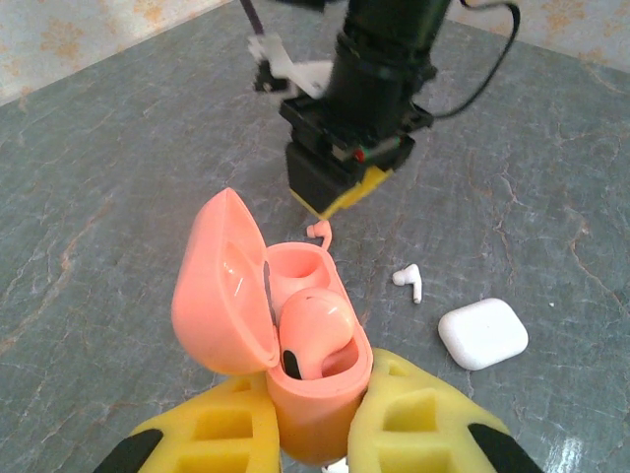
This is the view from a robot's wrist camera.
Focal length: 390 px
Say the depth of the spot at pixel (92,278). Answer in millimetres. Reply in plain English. Around 324 millimetres.
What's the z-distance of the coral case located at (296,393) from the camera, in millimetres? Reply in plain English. About 68 millimetres from the camera.
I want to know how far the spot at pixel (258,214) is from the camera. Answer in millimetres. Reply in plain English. Roughly 369 millimetres from the viewpoint.
